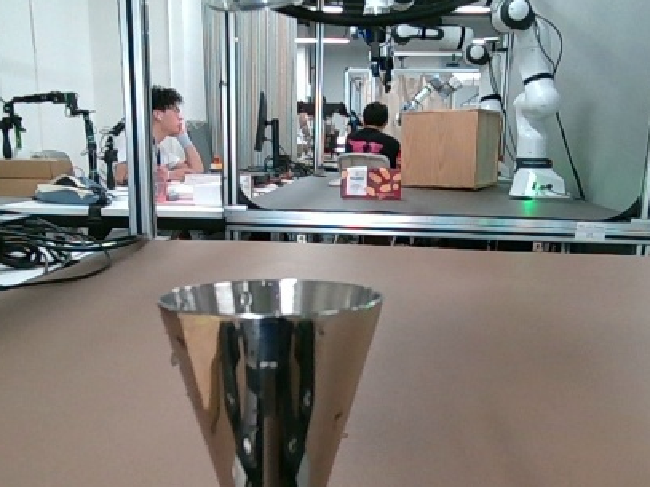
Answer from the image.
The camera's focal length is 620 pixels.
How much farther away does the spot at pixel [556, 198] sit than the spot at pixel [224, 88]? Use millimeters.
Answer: 548 millimetres
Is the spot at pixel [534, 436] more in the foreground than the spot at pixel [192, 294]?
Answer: no
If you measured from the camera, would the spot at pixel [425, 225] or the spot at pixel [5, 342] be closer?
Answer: the spot at pixel [5, 342]
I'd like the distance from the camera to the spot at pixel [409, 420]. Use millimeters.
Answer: 427 millimetres
